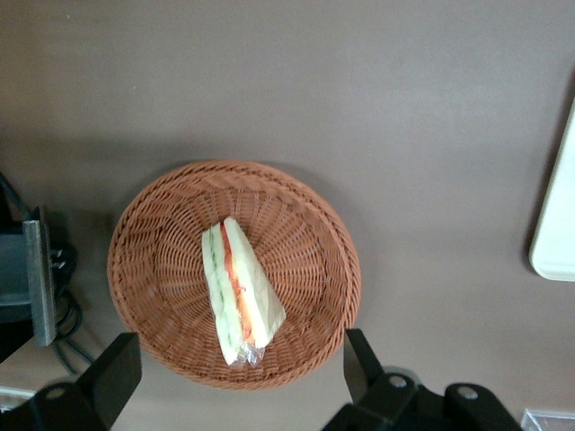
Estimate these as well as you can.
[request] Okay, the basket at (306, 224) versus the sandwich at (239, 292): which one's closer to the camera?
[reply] The nearer one is the sandwich.
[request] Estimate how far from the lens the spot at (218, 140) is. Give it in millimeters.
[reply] The camera is 403mm from the spot at (218, 140).
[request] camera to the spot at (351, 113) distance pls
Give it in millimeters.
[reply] Approximately 388mm.
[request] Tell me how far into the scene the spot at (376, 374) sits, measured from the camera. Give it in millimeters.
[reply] Approximately 113mm.
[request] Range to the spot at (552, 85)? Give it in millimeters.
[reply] Its depth is about 371mm.
